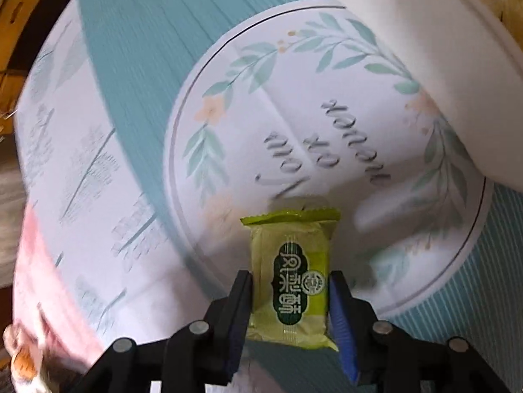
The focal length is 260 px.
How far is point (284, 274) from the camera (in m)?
0.116
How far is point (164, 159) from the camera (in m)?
0.163
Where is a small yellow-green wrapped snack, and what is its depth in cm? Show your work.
Position in the image: (291, 279)
Edges: (287, 345), (290, 208)
Apparent size = sqrt((290 - 287)^2 + (345 - 208)^2) = 137 px
Physical size ≈ 6.6 cm
Depth = focal length * physical size / apparent size = 260 * 6.6 / 137 = 12.5 cm
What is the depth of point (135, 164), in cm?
17.0
